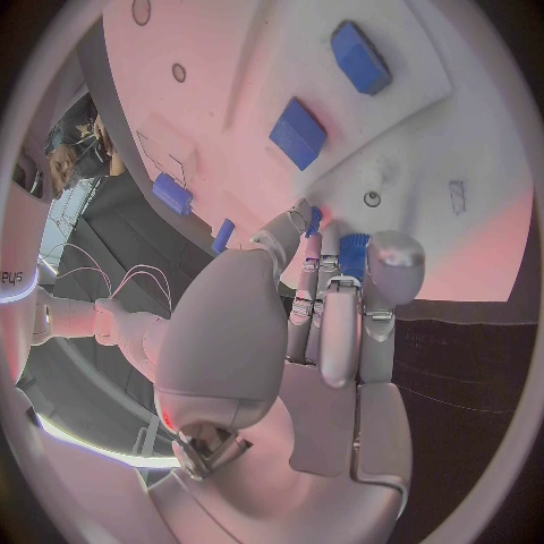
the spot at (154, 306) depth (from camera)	94.2 centimeters
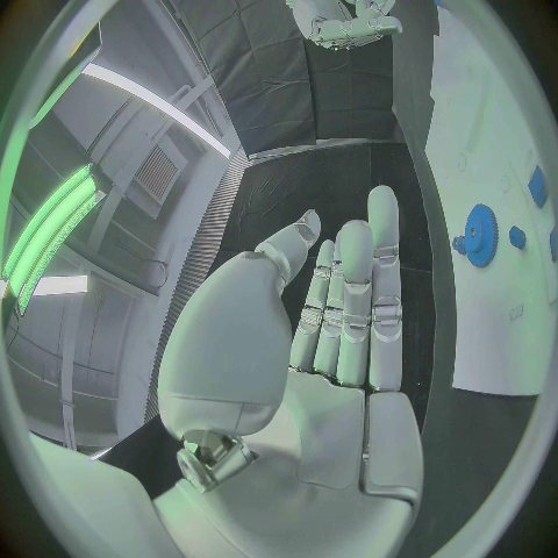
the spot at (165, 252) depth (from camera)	148.0 centimeters
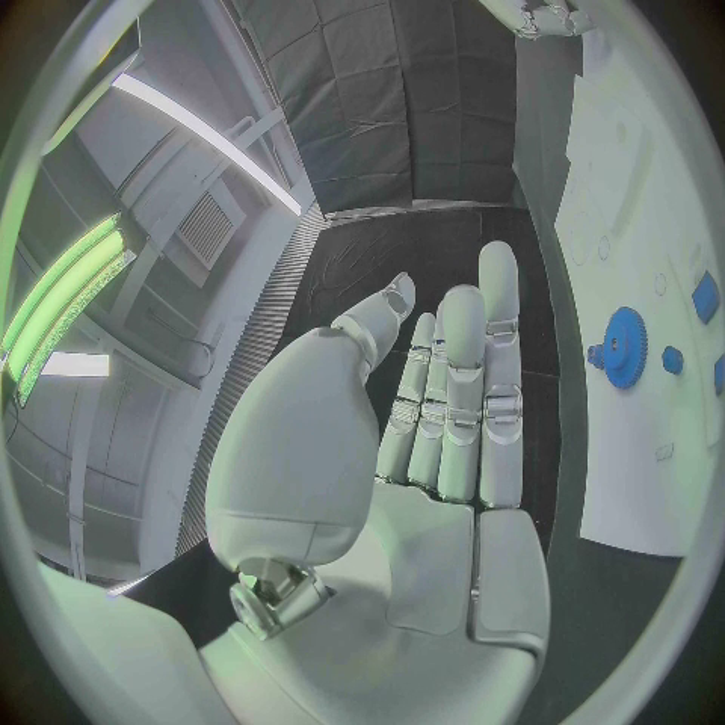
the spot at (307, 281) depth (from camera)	111.8 centimeters
